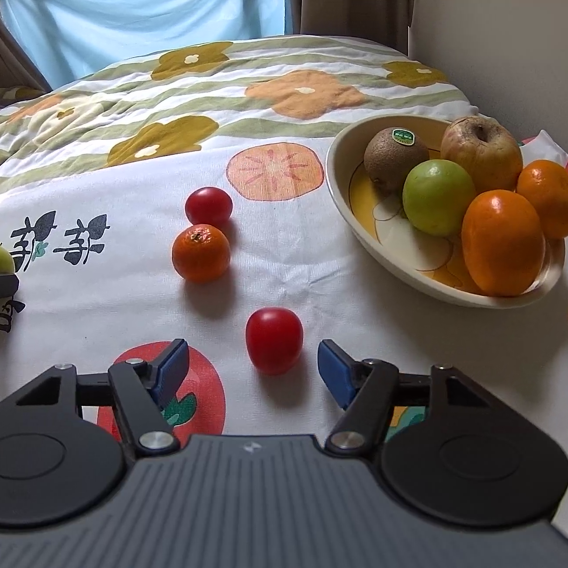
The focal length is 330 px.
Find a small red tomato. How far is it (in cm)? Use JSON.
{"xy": [274, 330], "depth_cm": 15.9}
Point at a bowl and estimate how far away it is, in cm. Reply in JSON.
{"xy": [429, 263], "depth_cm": 19.3}
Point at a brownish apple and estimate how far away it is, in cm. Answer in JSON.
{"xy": [476, 143], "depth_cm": 18.0}
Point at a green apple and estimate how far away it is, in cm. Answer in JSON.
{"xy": [439, 190], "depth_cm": 17.3}
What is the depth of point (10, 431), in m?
0.048
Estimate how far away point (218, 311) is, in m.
0.195
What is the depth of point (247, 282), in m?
0.205
